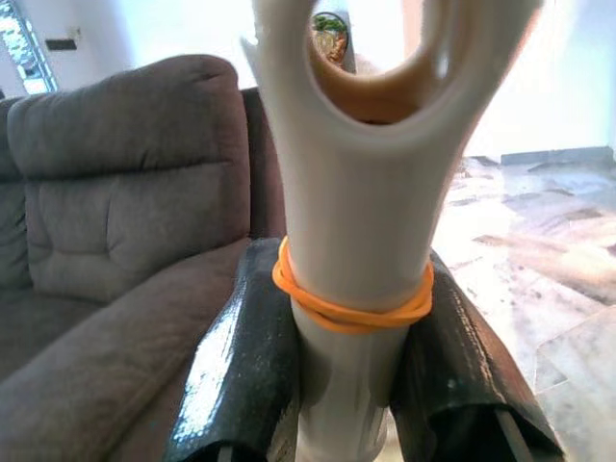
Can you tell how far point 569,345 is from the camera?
Around 1.077 m.
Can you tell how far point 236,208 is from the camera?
Around 0.844 m.
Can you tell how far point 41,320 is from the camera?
Around 0.878 m.
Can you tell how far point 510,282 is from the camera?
Around 1.378 m.
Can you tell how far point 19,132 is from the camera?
Around 0.946 m.
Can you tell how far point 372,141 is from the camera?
Around 0.067 m.
